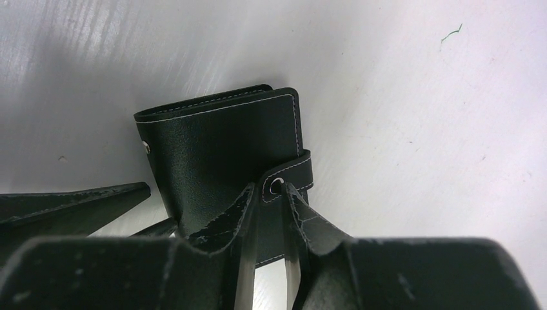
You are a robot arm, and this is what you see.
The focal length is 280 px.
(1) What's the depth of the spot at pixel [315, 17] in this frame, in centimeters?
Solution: 14.7 cm
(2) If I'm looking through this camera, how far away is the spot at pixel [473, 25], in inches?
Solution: 6.9 in
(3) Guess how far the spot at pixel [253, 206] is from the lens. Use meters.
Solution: 0.113 m
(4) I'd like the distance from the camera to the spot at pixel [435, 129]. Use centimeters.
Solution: 19.5 cm
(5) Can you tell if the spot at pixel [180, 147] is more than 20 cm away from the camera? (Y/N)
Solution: N
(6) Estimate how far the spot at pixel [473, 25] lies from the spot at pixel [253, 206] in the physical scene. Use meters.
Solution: 0.182 m
